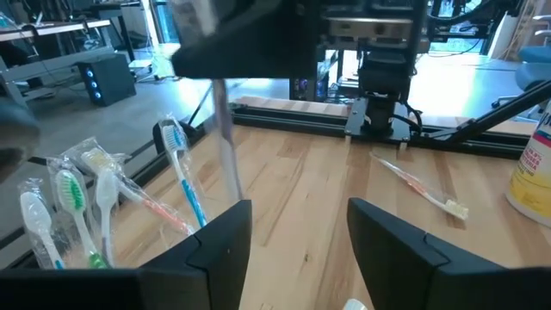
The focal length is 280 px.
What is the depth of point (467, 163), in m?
0.499
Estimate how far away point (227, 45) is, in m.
0.137
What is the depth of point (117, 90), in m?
3.268
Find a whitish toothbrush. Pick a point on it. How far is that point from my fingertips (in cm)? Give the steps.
Where the fingertips would meet: at (303, 206), depth ≈ 11.0 cm
Whitish toothbrush: at (108, 182), depth ≈ 22.1 cm
Ahead = object depth - fingertip depth = 22.1 - 11.0 = 11.1 cm
Right of the fingertips ≈ -14.5 cm
Down from the fingertips ≈ 0.0 cm
Distance = √(ahead² + right² + down²) = √(11.1² + (-14.5)² + 0.0²) = 18.3 cm
